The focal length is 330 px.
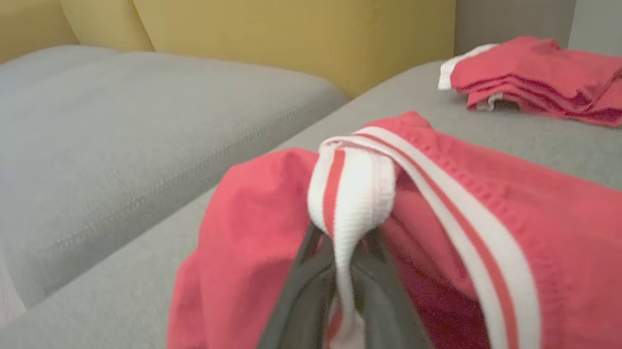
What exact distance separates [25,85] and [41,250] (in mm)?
1061

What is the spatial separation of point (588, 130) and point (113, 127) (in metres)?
0.627

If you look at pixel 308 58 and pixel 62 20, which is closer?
pixel 308 58

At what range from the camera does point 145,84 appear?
0.747 meters

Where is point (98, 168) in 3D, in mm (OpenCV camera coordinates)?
(-284, -8, 467)

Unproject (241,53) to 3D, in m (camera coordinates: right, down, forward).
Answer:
(-0.181, -0.320, 0.904)

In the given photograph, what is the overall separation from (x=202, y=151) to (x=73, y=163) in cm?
18.5

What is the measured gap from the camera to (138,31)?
1.394m

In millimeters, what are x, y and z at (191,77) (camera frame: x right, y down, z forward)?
(-255, -210, 744)

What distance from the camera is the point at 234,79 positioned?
68.2cm

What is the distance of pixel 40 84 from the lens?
103.0cm

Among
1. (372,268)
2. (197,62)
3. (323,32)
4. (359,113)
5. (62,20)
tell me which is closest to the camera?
(372,268)

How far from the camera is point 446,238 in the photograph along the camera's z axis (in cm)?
8.6

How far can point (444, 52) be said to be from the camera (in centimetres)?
73.8

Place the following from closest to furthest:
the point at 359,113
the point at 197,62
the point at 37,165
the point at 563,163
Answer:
the point at 563,163
the point at 359,113
the point at 37,165
the point at 197,62

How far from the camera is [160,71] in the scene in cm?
84.0

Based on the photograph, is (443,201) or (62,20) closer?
(443,201)

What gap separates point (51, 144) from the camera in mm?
572

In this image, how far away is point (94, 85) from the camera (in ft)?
2.751

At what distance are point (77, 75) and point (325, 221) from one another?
45.86 inches

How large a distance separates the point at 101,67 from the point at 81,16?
1124 mm

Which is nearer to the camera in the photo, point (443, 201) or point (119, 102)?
point (443, 201)

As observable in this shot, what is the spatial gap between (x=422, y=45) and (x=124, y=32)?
131.1 cm
